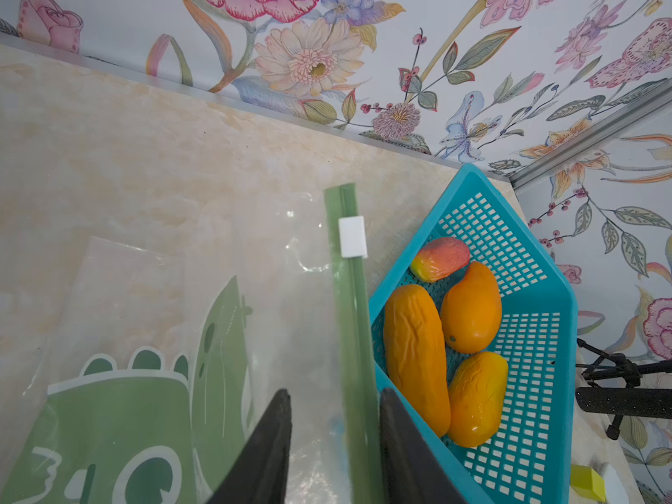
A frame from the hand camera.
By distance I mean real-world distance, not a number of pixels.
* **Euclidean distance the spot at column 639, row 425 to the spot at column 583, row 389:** 199 mm
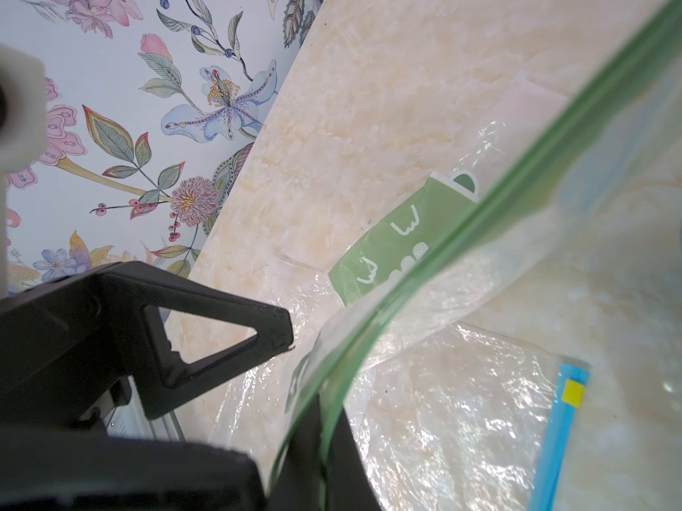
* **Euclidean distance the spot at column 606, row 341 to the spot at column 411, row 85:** 296 mm
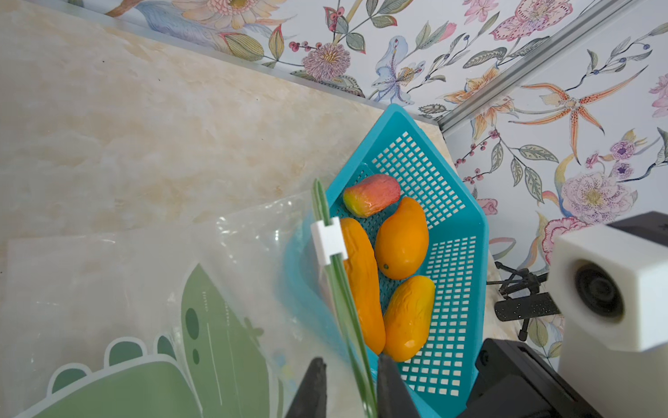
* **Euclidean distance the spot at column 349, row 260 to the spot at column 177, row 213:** 183 mm
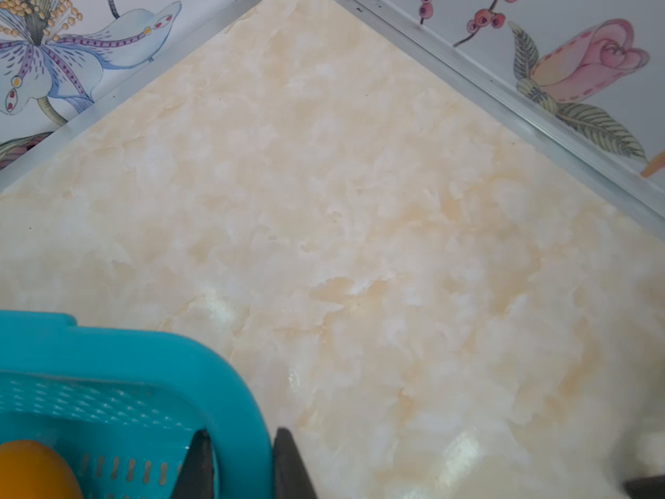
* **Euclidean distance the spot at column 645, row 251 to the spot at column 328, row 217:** 199 mm
